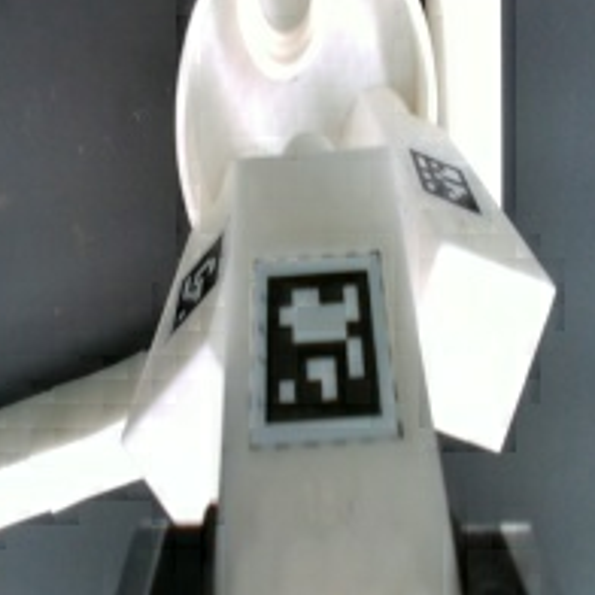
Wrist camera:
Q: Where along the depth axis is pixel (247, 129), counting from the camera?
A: I'd say 0.205 m.
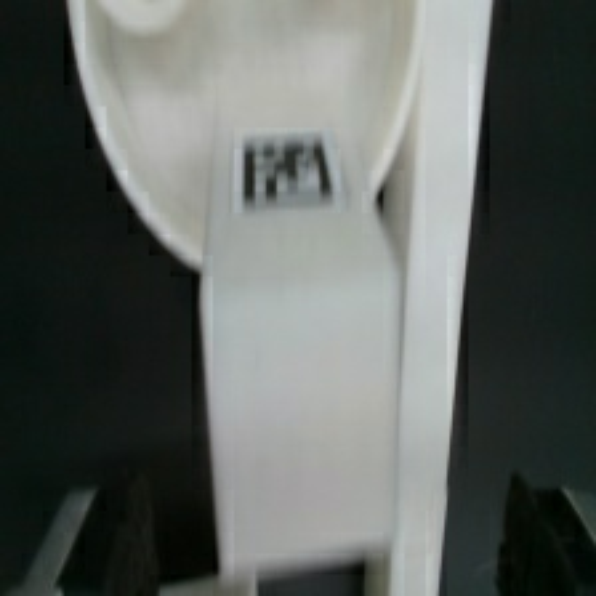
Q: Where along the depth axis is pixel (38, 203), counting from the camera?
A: I'd say 0.151 m.
